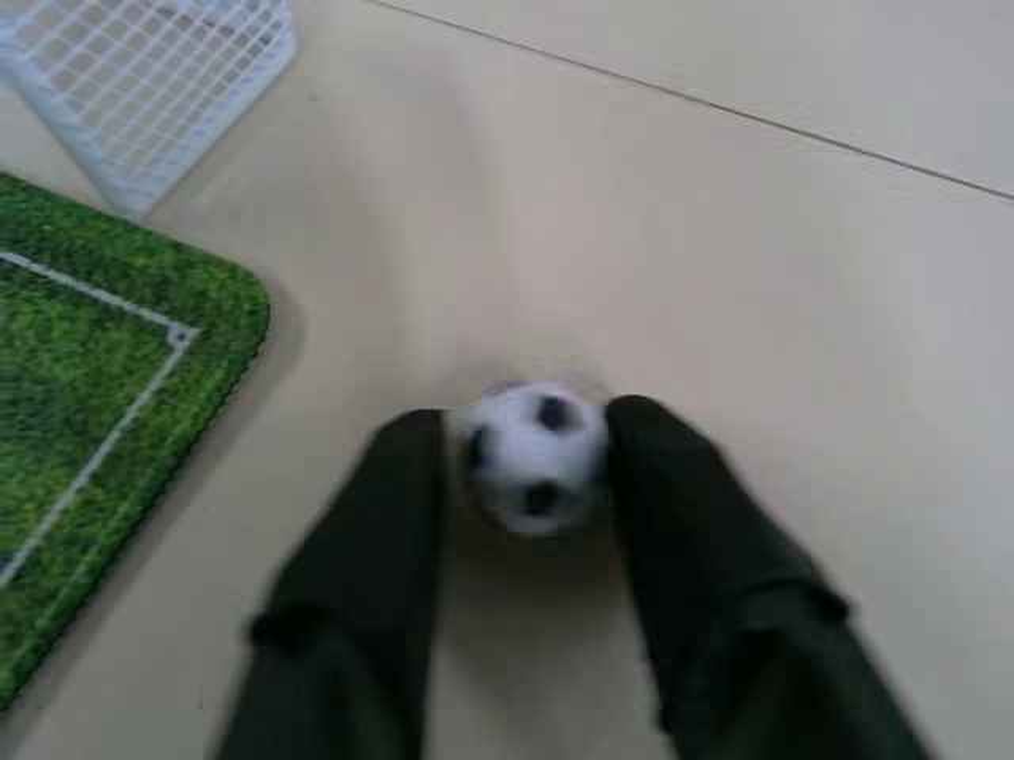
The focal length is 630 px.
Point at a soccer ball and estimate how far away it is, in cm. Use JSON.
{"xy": [534, 455], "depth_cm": 8.3}
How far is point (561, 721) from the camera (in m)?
0.081
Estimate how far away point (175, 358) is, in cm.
11.3
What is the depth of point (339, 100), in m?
0.149
